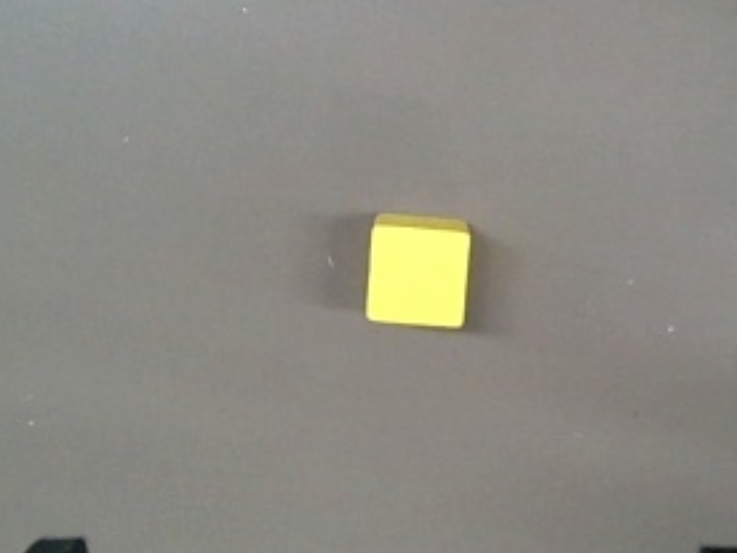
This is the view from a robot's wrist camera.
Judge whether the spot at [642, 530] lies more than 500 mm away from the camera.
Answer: Yes
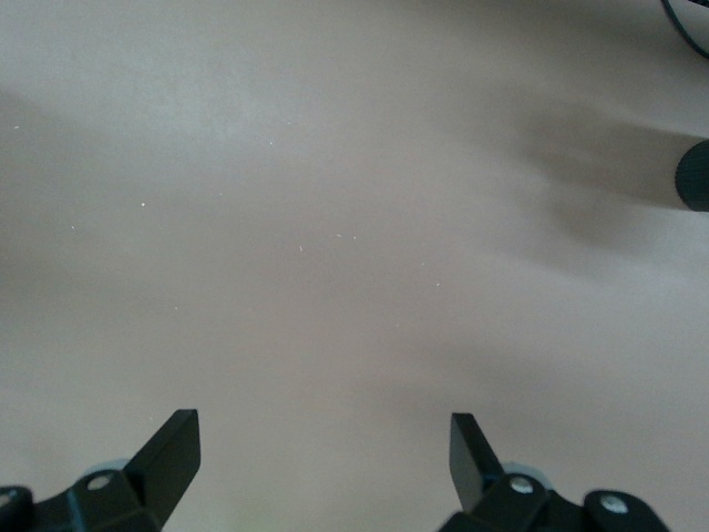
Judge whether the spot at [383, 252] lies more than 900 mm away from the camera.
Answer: No
